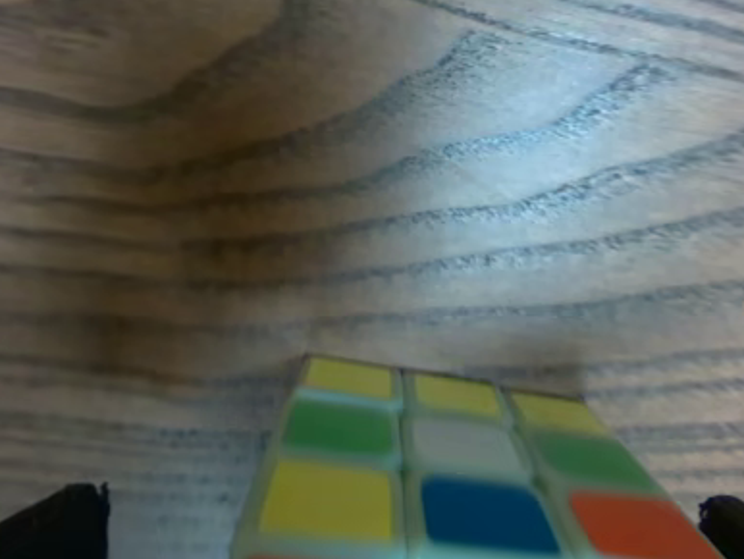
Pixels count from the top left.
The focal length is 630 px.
sideways alignment to the colourful cube at [455, 517] = Right: 7 millimetres.
